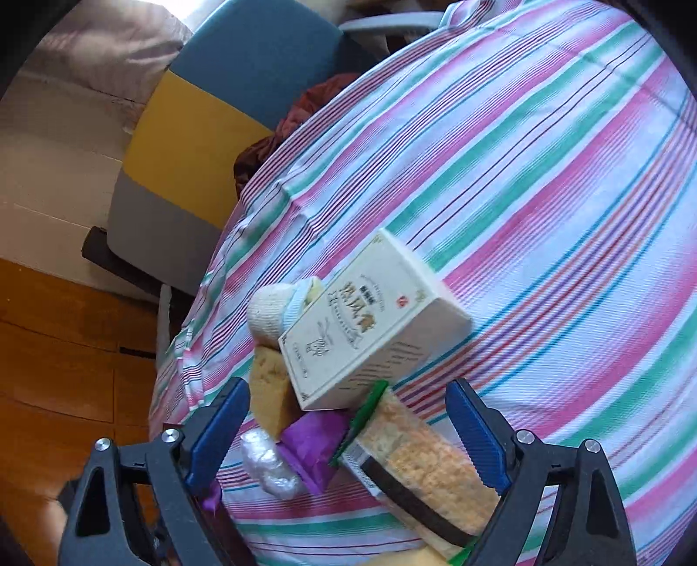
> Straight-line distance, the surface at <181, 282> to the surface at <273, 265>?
92.8 cm
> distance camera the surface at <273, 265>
28.5 cm
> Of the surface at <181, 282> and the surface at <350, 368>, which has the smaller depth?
the surface at <350, 368>
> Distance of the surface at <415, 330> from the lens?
12.0 cm
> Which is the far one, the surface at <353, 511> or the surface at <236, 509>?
the surface at <236, 509>
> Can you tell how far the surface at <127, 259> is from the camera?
83.0 cm
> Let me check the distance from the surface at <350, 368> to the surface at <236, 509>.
28.2 cm
